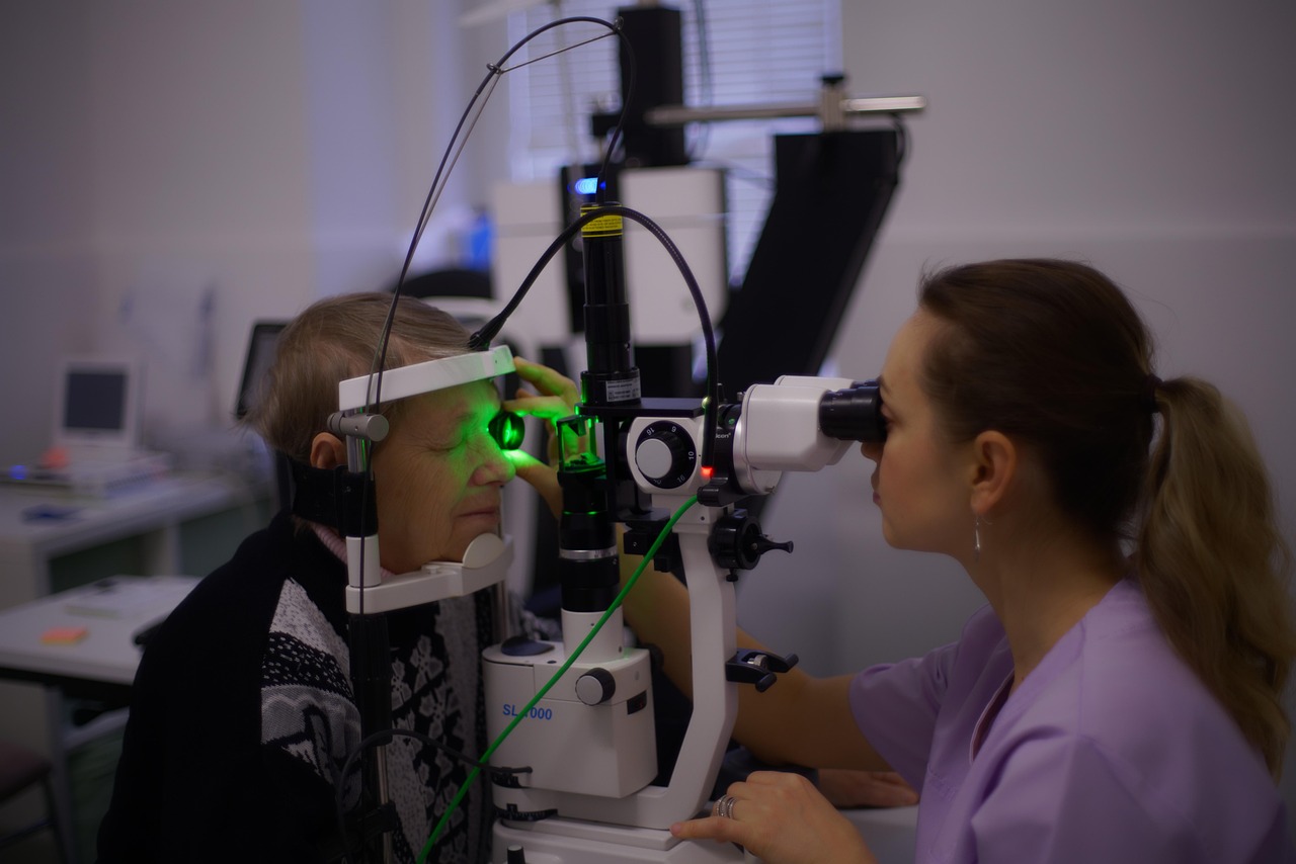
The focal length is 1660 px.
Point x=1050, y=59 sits 10 feet from the camera.
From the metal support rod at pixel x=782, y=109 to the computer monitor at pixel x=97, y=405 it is 6 feet.
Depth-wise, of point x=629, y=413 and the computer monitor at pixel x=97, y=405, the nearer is point x=629, y=413.
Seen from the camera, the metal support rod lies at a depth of 8 feet.
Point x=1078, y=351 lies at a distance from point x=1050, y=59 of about 6 feet.
